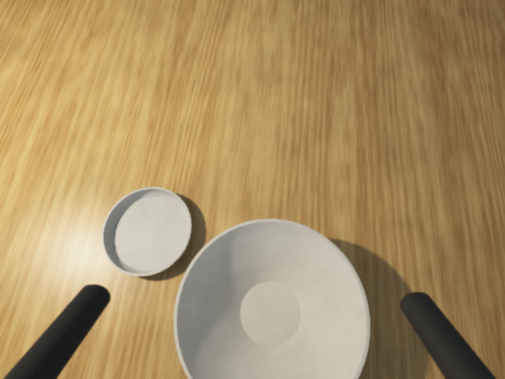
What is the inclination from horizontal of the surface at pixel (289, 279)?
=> About 39 deg
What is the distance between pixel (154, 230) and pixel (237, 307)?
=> About 4.3 inches
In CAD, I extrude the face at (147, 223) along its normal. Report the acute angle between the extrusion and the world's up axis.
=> About 0 deg
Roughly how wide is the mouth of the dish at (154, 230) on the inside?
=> About 3.2 inches
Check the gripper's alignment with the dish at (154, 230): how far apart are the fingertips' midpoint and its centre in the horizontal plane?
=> About 5.1 inches
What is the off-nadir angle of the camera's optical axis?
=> About 22 deg
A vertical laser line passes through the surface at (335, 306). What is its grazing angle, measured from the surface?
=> About 47 deg
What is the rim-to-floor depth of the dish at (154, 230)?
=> About 0.4 inches
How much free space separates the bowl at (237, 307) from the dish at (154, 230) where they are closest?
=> About 1.4 inches
